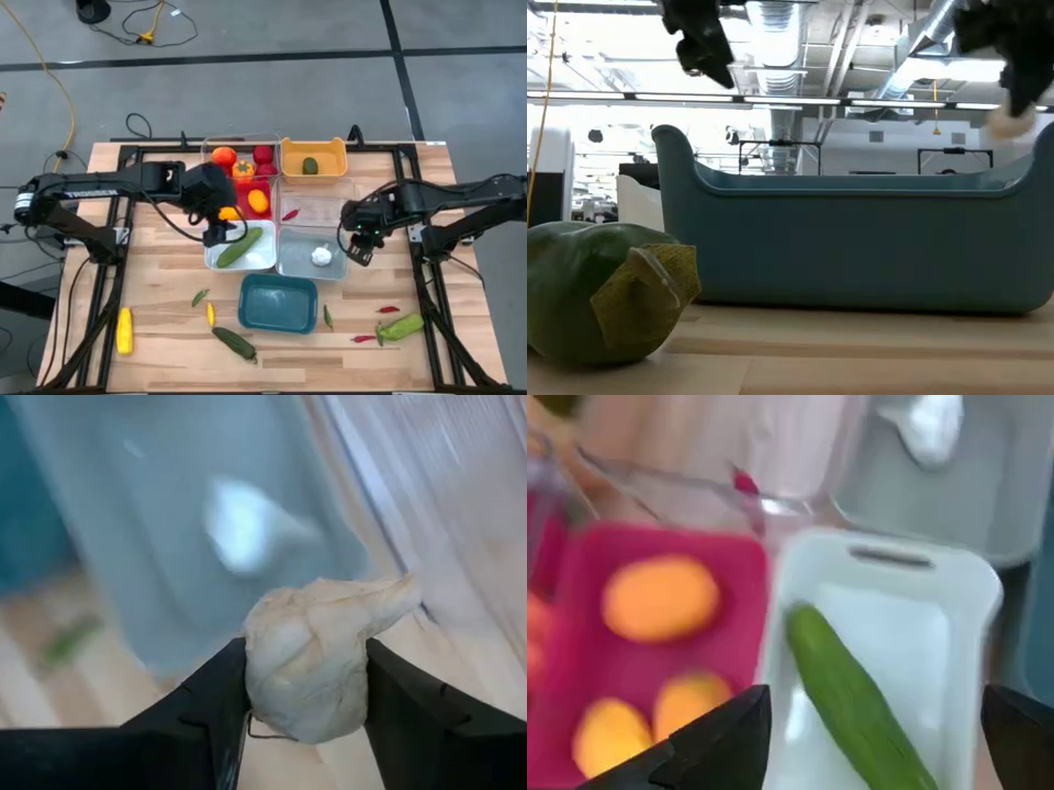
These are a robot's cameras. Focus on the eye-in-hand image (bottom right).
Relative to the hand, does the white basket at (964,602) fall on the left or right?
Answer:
Right
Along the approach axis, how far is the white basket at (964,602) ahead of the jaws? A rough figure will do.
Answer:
Approx. 0.19 meters
